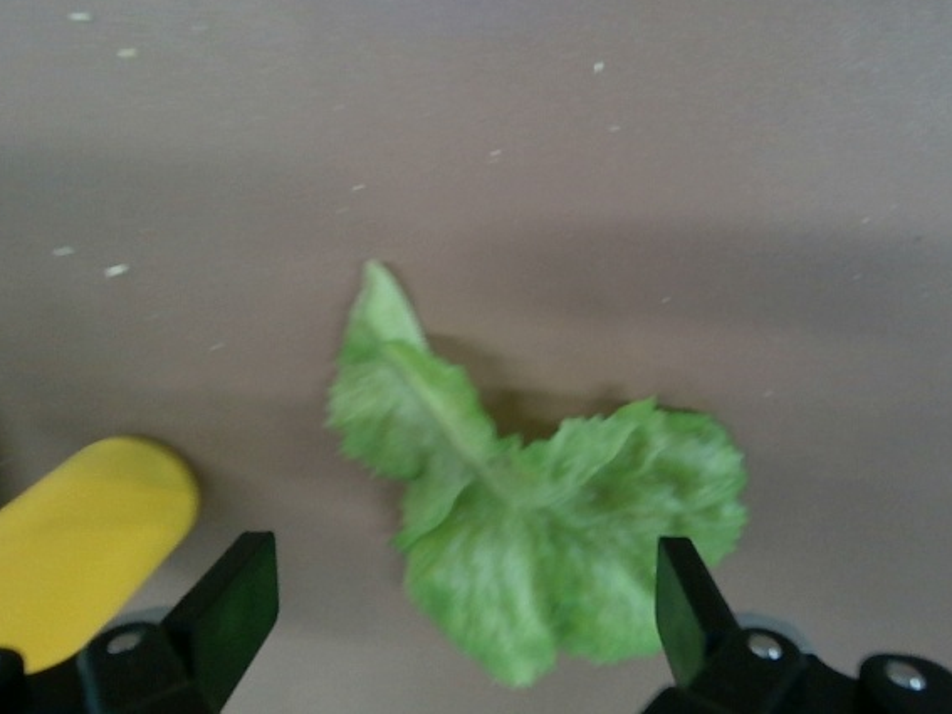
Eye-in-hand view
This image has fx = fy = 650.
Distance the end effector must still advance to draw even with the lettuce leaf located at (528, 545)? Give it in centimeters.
Roughly 5.8 cm.
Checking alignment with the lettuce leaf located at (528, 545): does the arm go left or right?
Right.
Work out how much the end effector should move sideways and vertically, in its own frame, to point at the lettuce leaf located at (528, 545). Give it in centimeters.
Right 1.6 cm and down 2.7 cm.
